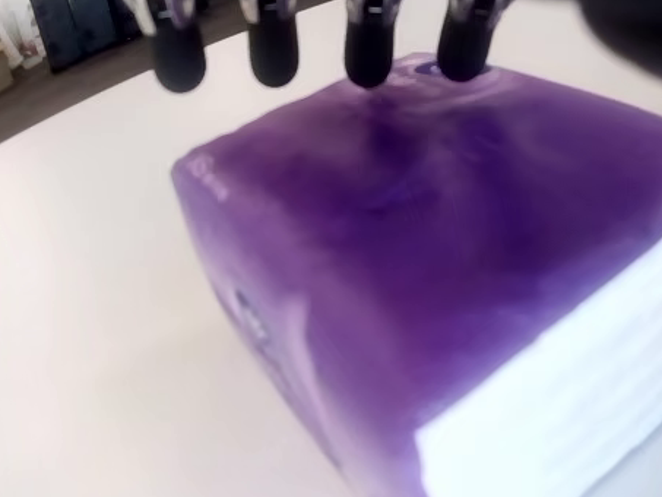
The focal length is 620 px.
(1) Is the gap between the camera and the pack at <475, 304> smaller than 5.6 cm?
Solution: no
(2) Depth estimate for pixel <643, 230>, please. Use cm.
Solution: 9.2 cm
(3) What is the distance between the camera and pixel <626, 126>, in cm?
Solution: 11.8 cm
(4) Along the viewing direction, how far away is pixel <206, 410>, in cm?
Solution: 17.6 cm
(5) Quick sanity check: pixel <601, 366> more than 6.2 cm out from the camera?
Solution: yes
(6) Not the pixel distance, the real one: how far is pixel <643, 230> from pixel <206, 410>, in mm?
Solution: 133 mm
